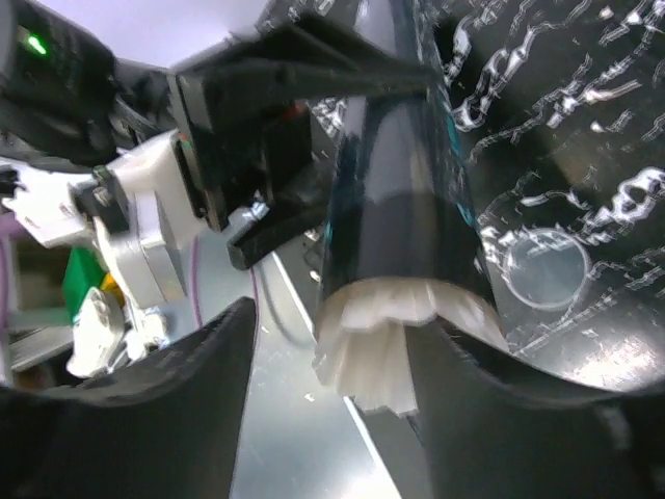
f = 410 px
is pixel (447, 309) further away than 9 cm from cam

Yep

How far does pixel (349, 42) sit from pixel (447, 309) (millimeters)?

162 mm

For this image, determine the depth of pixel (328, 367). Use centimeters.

14.1 cm

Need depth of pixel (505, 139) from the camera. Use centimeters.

36.9 cm

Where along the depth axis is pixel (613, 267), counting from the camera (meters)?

0.311 m

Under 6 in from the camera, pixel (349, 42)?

Nope

